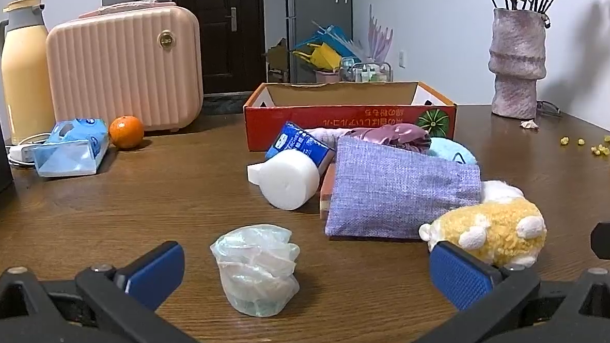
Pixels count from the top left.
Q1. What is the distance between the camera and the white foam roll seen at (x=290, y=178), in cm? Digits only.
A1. 40.3

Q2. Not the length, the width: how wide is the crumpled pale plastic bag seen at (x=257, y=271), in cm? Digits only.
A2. 5.8

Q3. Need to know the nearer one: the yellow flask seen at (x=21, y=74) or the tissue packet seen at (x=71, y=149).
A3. tissue packet

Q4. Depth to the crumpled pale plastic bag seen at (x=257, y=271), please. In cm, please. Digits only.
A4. 25.0

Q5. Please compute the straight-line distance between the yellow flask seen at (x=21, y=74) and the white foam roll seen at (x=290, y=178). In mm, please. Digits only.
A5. 639

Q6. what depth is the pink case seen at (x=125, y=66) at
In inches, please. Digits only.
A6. 25.6

